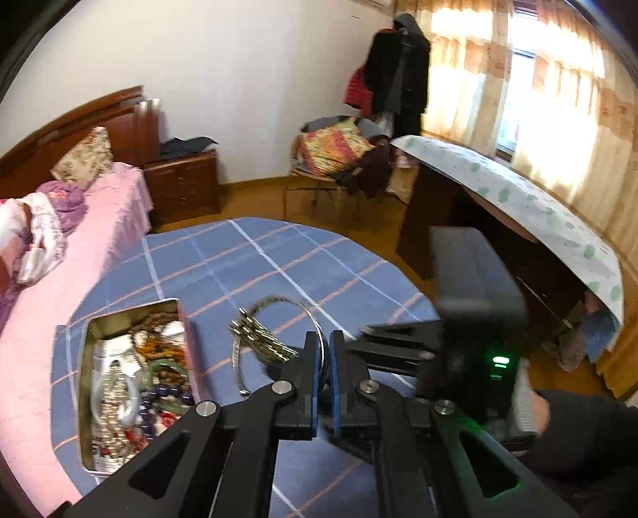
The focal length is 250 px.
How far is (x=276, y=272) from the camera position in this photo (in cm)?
37.8

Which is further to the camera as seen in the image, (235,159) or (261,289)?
(235,159)

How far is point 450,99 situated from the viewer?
4.513 ft

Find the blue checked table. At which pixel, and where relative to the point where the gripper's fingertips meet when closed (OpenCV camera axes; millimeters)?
(247, 259), offset (-120, -61, 261)

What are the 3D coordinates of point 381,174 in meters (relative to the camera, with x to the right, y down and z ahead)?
(0.349, -0.581, 1.300)

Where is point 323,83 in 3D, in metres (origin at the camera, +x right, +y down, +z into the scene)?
(0.019, -1.711, 1.694)

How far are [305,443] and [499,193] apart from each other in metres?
1.002

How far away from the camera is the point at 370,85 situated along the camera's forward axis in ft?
4.687

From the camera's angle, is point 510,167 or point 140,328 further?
point 510,167

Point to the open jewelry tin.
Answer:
[86,359]

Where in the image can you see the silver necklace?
(261, 339)

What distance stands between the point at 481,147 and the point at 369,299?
1.747 meters

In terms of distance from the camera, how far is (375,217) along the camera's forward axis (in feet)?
6.215

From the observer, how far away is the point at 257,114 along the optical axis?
1657 mm

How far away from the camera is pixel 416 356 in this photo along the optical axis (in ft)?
0.469

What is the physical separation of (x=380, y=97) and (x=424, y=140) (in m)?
0.793

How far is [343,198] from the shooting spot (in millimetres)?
1331

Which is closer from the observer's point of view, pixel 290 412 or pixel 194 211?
pixel 290 412

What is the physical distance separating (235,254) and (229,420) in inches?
14.13

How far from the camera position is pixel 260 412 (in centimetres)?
6.6
